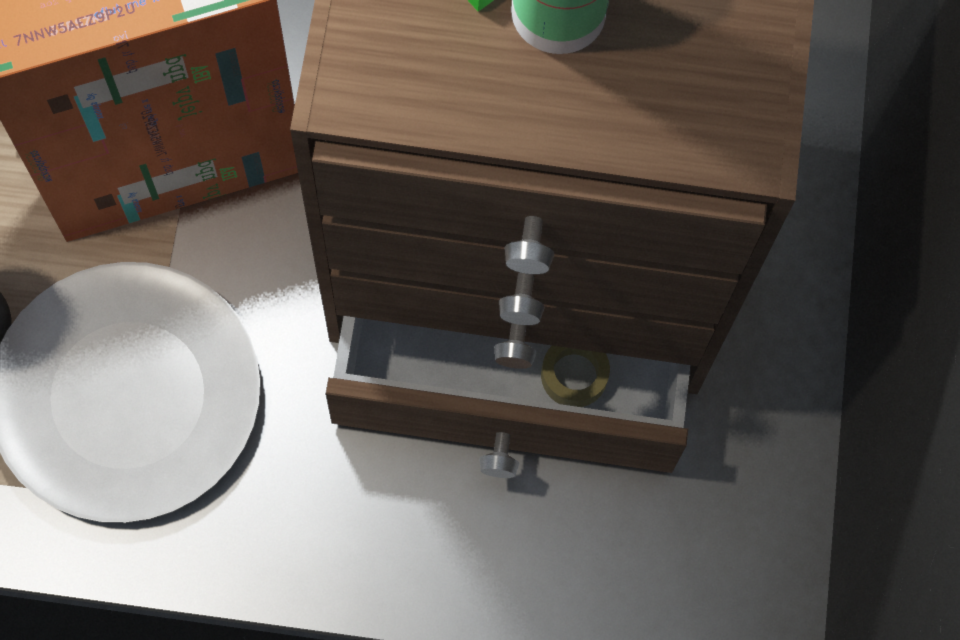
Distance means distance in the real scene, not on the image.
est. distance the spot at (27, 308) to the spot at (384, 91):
0.4 m
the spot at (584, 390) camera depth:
1.3 m
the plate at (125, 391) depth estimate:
1.3 m
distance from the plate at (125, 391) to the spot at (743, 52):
0.5 m
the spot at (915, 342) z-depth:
1.1 m
